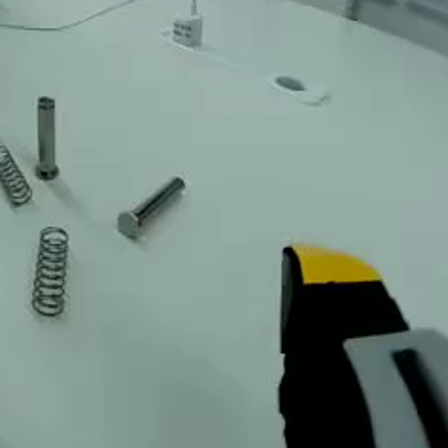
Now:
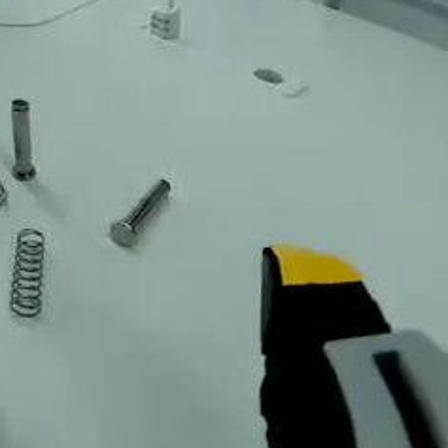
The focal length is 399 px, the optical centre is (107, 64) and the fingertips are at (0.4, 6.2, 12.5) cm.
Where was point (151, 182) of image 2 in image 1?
[165, 180]
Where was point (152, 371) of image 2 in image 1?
[168, 369]
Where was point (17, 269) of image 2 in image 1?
[40, 267]
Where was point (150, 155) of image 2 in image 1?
[167, 154]
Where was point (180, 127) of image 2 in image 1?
[199, 129]
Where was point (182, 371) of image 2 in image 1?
[198, 368]
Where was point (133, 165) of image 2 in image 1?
[150, 163]
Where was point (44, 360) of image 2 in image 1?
[60, 356]
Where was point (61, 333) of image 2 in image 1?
[78, 330]
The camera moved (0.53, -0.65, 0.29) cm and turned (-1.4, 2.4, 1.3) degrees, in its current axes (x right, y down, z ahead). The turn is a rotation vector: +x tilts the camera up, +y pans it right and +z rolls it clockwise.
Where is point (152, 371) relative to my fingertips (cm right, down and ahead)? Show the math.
Match in image 1: (168, 369)
Lens distortion: too large to triangulate
Estimated depth ≈ 14.0 cm
Right of the camera ≈ 2.0 cm
Down from the camera ≈ 13.9 cm
From the fingertips = (right, down, depth) − fingertips = (2.0, 13.9, 14.0) − (0.4, 6.2, 12.5) = (1.6, 7.7, 1.5) cm
Would the fingertips close on that exact spot? no
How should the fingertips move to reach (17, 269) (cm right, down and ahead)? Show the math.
Match in image 1: (40, 267)
Lens distortion: too large to triangulate
Estimated depth ≈ 18.8 cm
Right of the camera ≈ -4.8 cm
Down from the camera ≈ 10.9 cm
From the fingertips = (right, down, depth) − fingertips = (-4.8, 10.9, 18.8) − (0.4, 6.2, 12.5) = (-5.2, 4.7, 6.3) cm
Would the fingertips close on that exact spot? no
